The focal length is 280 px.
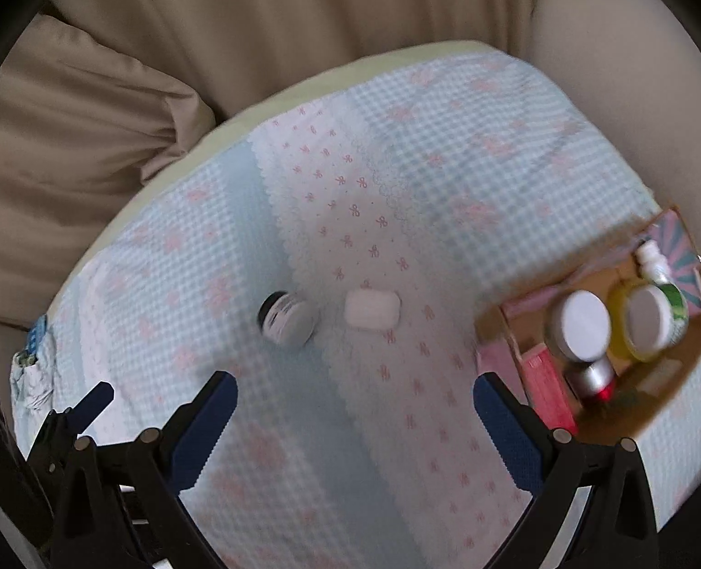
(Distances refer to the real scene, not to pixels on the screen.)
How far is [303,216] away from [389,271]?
0.452 feet

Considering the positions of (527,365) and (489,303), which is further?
(489,303)

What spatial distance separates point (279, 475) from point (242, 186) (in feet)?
1.38

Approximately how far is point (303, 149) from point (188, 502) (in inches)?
23.17

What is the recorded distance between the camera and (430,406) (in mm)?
269

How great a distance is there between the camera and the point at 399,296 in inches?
12.15

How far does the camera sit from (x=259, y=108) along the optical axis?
481 millimetres

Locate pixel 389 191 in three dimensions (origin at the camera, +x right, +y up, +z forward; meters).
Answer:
(0.049, 0.120, 0.344)

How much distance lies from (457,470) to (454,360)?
0.413 feet

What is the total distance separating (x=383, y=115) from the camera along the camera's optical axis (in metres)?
0.38

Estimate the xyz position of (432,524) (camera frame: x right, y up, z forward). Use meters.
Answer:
(0.093, -0.274, 0.222)

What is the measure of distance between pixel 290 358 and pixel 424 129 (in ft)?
1.20

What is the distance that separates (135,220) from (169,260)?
0.20 meters

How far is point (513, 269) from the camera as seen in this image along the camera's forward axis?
0.28m

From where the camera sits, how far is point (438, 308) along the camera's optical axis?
29.5cm

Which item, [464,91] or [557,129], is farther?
[464,91]

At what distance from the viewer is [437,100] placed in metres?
0.37

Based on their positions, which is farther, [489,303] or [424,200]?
[424,200]

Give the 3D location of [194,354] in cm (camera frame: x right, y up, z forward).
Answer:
(-22.3, -9.7, 34.7)

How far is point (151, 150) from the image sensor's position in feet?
1.61

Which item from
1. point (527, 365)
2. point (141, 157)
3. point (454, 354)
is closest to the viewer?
point (527, 365)

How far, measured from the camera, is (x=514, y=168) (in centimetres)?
31.1

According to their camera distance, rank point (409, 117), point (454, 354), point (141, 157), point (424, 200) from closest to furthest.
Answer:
1. point (454, 354)
2. point (424, 200)
3. point (409, 117)
4. point (141, 157)
